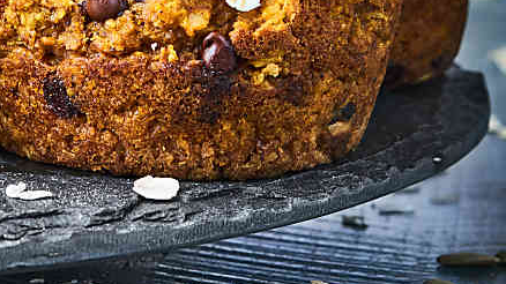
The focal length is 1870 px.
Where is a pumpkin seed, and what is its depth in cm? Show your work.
Location: (468, 259)
Endpoints: (439, 259), (498, 260)
Apparent size = √((498 - 439)² + (260 - 259)²) = 59 px
Actual size ≈ 1.1 cm
Distance = focal length × actual size / apparent size = 1870 × 1.1 / 59 = 34.9 cm
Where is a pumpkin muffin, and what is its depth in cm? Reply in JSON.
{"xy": [178, 40], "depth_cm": 30.1}
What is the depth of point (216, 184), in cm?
30.3
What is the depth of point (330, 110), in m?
0.311
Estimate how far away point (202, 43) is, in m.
0.301
